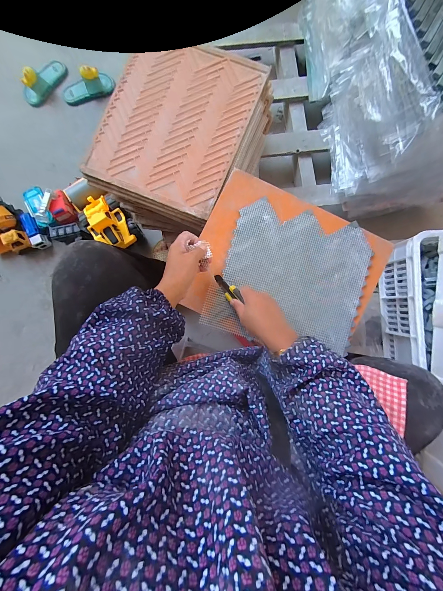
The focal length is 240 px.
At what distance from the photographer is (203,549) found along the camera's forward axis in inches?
6.64

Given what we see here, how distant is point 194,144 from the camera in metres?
0.493

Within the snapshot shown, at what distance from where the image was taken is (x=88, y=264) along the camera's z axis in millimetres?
338

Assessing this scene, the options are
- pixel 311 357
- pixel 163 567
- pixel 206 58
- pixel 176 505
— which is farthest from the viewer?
pixel 206 58

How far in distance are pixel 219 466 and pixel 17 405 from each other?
0.192 m

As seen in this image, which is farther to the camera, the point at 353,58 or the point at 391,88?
the point at 353,58

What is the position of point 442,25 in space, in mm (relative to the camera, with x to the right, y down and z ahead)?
(354, -434, 387)

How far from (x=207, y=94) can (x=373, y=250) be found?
1.489 ft

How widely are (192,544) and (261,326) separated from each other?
0.851 feet

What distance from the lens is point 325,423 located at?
0.273 metres

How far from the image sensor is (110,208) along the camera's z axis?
2.188ft

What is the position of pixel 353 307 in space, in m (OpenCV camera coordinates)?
(0.250, 0.022, 0.458)

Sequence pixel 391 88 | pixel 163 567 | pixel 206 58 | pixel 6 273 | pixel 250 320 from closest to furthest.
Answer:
1. pixel 163 567
2. pixel 250 320
3. pixel 391 88
4. pixel 206 58
5. pixel 6 273

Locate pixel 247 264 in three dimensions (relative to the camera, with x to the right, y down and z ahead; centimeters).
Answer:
(5.1, -6.2, 47.6)

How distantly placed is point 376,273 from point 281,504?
0.411 m

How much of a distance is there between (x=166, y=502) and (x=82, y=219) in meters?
0.674

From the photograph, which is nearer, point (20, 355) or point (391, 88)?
point (391, 88)

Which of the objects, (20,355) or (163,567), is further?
(20,355)

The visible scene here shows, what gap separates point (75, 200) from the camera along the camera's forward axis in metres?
0.674

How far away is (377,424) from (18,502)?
31.5 cm

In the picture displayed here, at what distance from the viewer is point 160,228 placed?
2.208 ft

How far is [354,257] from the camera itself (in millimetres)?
460

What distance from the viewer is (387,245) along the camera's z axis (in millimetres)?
456
